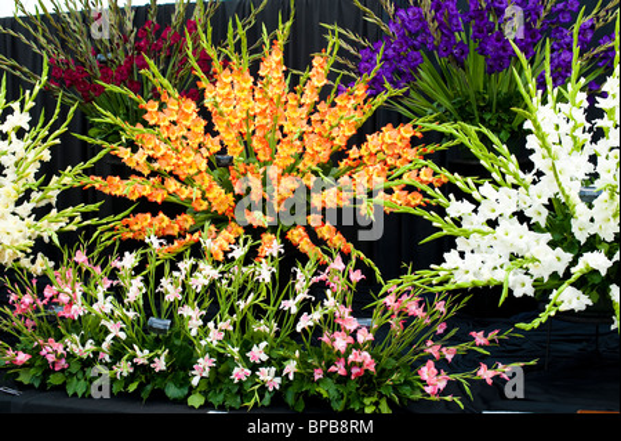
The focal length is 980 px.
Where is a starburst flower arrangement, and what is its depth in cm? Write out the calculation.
Pixel: (258, 152)
Endpoints: (84, 180), (427, 147)
Span in pixels = sqrt((427 - 84)**2 + (180 - 147)**2) = 345 px
Physical span ~ 165.0 cm
Distance from the camera = focal length * physical span / span in pixels = 980 * 165.0 / 345 = 468.7 cm
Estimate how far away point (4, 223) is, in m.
4.316
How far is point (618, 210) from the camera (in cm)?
370.3
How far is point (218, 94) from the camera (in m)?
4.610
